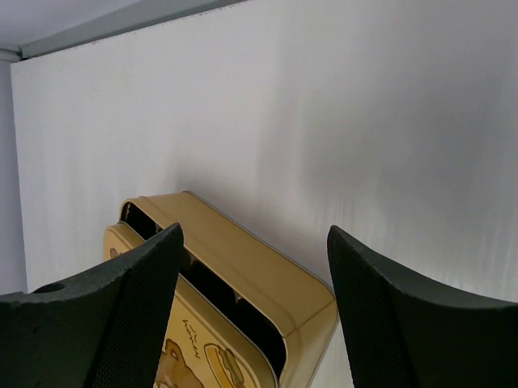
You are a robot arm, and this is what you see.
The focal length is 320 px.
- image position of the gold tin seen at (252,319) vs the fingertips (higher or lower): Lower.
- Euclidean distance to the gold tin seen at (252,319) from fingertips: 2.5 in.
